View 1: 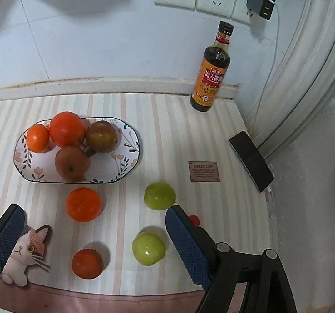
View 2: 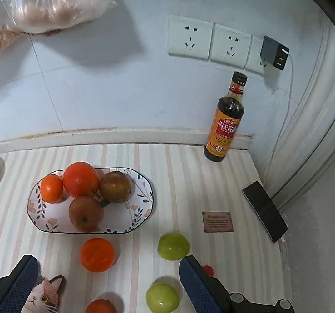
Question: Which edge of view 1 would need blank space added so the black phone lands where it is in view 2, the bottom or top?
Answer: Top

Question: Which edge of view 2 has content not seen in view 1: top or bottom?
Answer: Top

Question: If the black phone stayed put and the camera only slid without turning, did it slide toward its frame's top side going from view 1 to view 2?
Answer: Yes

